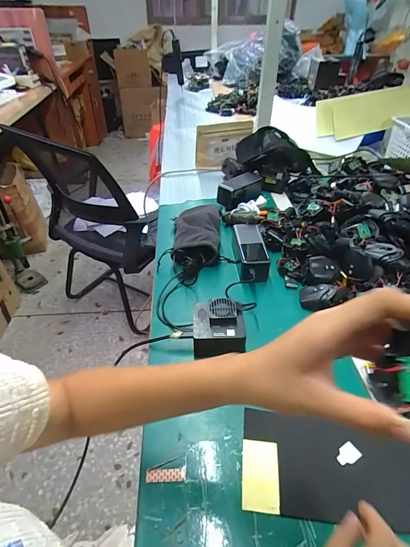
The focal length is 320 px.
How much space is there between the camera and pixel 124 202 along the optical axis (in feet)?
3.438

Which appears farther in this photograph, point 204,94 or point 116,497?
point 204,94

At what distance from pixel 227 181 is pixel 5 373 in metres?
0.660

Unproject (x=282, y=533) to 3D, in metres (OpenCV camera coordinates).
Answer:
(0.078, 0.263, 0.325)

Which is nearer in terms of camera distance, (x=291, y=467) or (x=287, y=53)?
(x=291, y=467)

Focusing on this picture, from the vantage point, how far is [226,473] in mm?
367

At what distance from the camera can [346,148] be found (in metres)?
0.995

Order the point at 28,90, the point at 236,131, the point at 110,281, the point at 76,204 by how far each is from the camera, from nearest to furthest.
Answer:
the point at 236,131, the point at 76,204, the point at 110,281, the point at 28,90

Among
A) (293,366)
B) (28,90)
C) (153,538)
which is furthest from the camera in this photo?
(28,90)

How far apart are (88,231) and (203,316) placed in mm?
873

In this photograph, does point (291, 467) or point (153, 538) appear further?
point (291, 467)

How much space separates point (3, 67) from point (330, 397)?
243.2 centimetres

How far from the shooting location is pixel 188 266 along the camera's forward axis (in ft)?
1.982

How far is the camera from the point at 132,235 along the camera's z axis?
3.889ft

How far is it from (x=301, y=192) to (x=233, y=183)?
212mm

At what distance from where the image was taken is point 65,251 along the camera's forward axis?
1775mm

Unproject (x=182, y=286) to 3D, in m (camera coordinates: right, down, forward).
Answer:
(-0.043, 0.024, 0.604)

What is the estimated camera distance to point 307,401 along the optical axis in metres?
0.192

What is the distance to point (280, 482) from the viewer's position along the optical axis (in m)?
0.358

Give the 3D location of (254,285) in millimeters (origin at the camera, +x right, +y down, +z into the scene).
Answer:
(94, 22, 608)

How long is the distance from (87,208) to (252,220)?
0.694 metres

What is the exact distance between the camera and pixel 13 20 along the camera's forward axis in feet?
5.563

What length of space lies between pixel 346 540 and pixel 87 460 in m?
0.974
